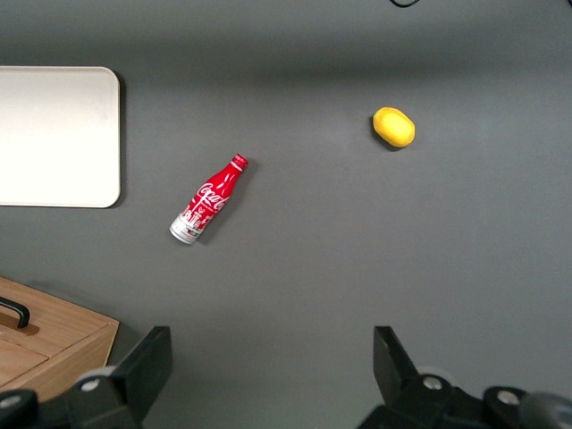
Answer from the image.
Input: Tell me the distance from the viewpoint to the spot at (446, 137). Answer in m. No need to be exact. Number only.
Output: 0.65
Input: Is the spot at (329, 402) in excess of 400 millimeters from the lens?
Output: yes
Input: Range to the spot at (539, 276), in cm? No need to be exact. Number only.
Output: 66
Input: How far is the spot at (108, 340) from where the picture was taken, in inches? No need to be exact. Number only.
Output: 26
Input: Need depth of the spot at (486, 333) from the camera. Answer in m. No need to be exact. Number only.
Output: 0.67
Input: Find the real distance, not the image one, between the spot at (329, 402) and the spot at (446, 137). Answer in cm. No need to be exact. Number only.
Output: 57
